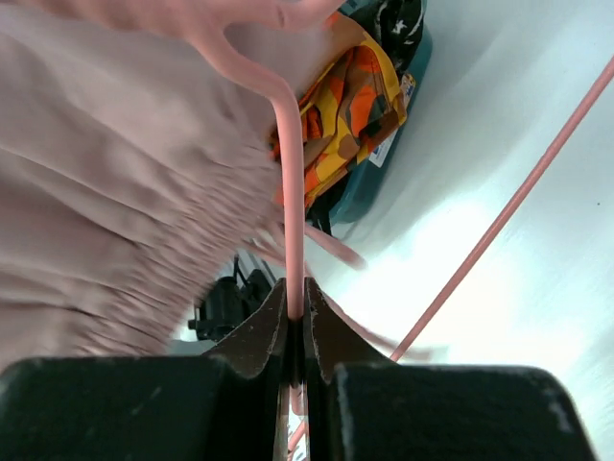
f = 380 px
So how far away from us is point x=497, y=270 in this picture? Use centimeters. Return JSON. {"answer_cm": 40.1}
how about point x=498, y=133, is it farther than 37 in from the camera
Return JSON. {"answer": false}
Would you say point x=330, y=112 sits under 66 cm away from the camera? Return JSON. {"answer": true}
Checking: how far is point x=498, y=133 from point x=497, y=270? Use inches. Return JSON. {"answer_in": 6.3}
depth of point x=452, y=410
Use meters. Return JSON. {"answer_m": 0.031}
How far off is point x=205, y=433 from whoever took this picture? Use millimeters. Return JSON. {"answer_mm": 30}
